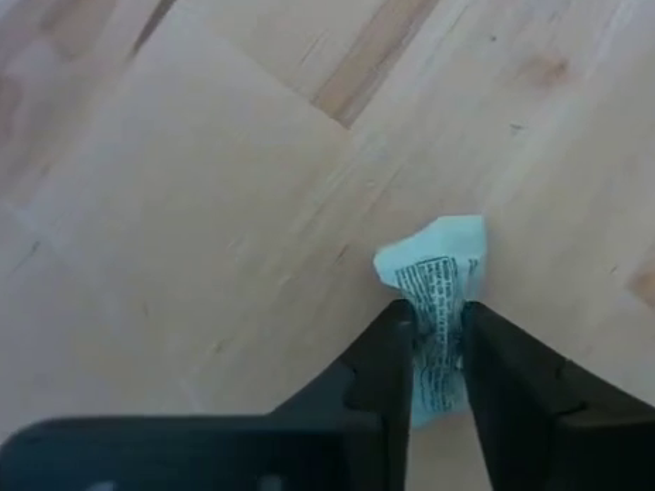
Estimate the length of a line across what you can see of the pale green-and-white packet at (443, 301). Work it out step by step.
Actual size ≈ 4.3 cm
Endpoints: (425, 227), (465, 389)
Apparent size = √((465 - 425)² + (389 - 227)²) = 167 px
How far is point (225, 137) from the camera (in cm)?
9.8
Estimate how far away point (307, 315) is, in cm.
10.6
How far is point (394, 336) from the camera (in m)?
0.084
